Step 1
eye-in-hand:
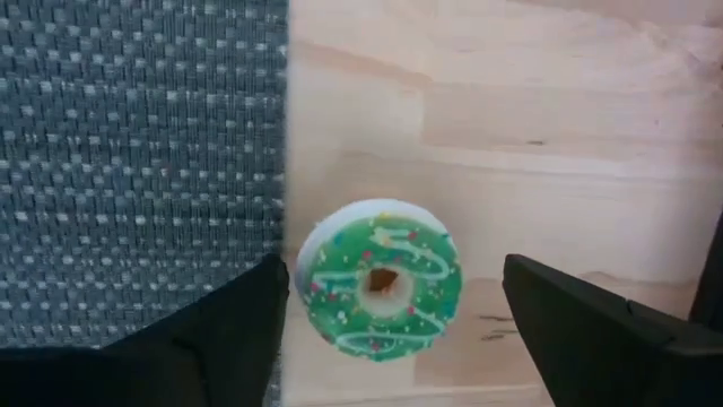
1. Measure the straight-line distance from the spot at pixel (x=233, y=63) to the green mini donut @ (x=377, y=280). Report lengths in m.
0.077 metres
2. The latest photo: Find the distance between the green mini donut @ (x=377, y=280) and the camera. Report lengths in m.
0.116 metres
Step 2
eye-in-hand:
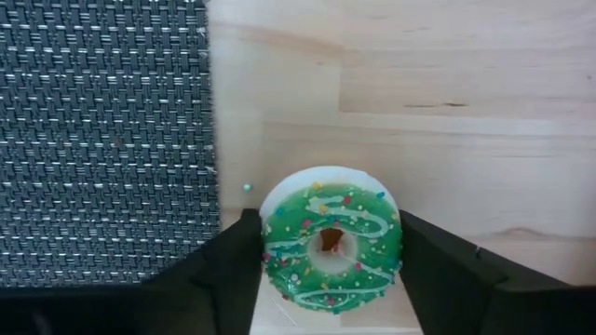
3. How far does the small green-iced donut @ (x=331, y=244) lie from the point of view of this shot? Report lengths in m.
0.100 metres
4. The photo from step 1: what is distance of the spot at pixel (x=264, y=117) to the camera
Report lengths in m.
0.107 metres
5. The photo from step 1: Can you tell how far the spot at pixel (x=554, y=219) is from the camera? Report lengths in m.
0.125 metres
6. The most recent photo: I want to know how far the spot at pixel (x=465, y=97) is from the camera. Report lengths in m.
0.097 metres
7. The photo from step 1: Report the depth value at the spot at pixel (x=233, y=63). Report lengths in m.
0.102 metres
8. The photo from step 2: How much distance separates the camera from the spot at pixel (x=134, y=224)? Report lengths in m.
0.111 metres
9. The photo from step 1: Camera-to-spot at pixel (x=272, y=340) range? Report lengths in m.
0.092 metres
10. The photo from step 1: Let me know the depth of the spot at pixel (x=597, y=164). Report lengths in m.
0.122 metres
